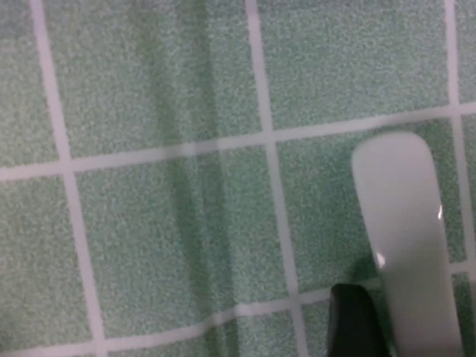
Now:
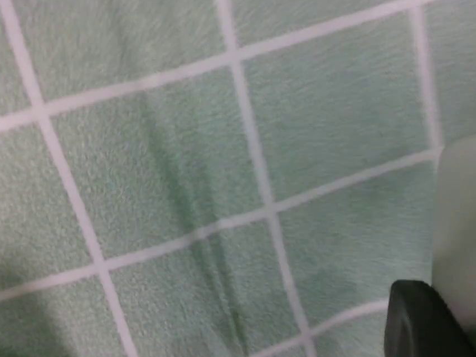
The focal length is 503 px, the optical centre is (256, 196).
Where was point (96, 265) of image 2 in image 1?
[94, 343]
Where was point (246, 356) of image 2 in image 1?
out of view
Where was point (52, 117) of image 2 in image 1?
[77, 174]
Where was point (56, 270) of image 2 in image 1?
[46, 341]
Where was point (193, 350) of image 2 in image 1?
out of view
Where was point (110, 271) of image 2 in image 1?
[109, 353]
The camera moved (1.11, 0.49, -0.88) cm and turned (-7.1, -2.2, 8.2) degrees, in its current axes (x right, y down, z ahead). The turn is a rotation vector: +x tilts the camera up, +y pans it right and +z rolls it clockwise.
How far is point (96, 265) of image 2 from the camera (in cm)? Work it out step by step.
Match in image 1: (94, 343)
Lens distortion: small
Without the rotation = (94, 343) rotated by (7.1, 2.2, -8.2) degrees = (137, 296)
Shift in x = 137 - 96 = 41 px
Pixels from centre = 137 - 256 = -119 px
Depth = (focal length * move right - pixels from centre * move ahead) / shift = (503 * 1.11 - (-119) * (-0.88)) / 41 = (558.33 - 104.72) / 41 = 453.61 / 41 = 11.1 cm
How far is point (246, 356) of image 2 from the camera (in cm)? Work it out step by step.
Match in image 1: out of view, so can't triangulate
Estimated depth ~ 12.7 cm
